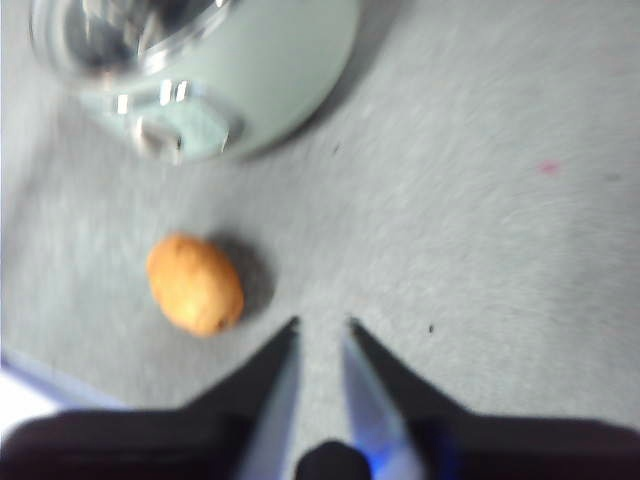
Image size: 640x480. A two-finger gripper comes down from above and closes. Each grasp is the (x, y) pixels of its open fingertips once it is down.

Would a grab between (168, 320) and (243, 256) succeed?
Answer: Yes

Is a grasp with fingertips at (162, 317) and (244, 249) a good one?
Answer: Yes

